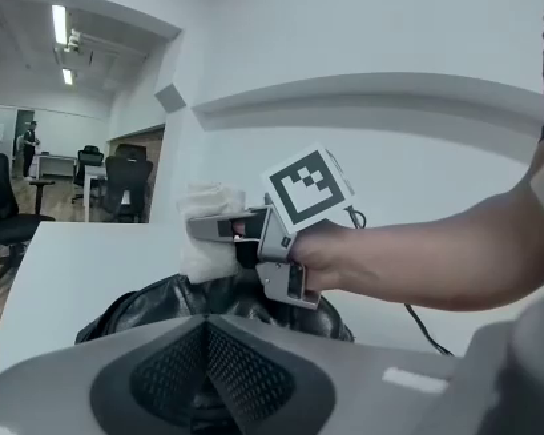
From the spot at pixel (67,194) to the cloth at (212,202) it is 4.76 m.
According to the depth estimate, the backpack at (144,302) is 0.24 m from the camera.
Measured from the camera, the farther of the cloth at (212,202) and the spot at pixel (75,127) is the spot at pixel (75,127).
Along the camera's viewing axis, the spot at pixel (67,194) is 2.71 m out.
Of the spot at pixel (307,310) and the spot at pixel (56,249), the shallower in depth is the spot at pixel (307,310).
